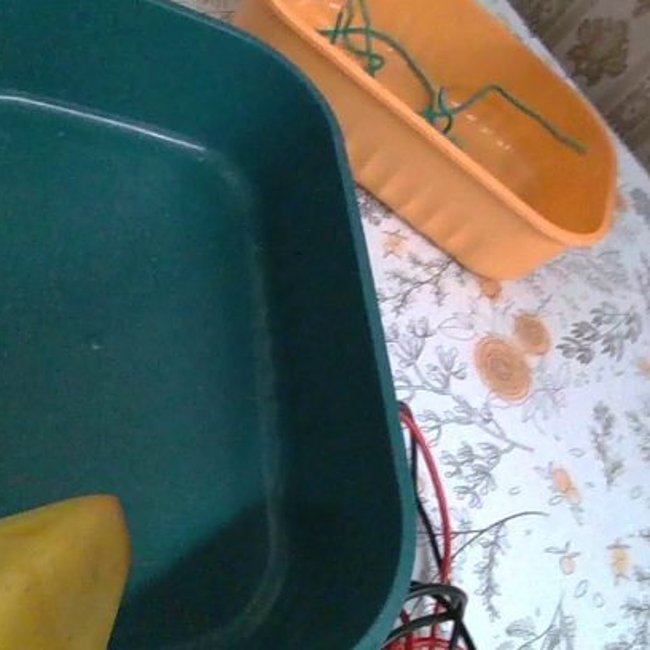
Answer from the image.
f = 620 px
For the orange plastic tray near <507, 201> to come early in a sideways sweep across the picture, which side should the sweep start on, left or right?
Answer: Right.
Is it true that the part of the orange plastic tray near <507, 201> is anywhere but the left half of the image?
Answer: Yes.
